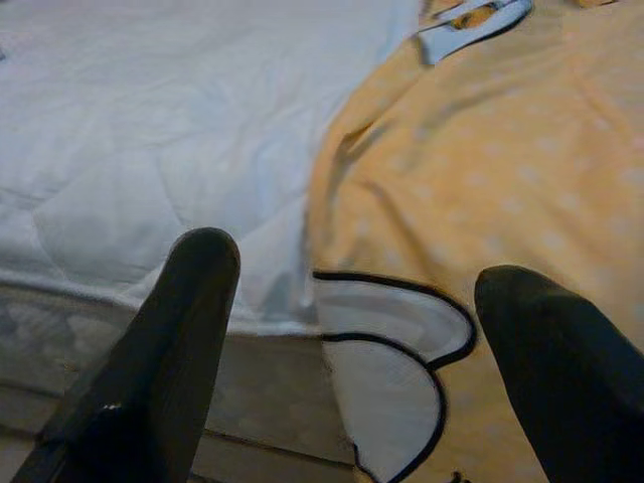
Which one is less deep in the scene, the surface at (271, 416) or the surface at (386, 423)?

Going with the surface at (386, 423).

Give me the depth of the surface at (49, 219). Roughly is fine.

The depth is 320 millimetres.

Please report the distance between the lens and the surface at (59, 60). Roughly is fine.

Estimated at 510 millimetres.

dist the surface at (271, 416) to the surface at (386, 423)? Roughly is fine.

Just about 142 millimetres.

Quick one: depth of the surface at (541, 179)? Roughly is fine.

Roughly 223 millimetres from the viewpoint.

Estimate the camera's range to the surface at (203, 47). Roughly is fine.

The camera is 485 millimetres from the surface at (203, 47).

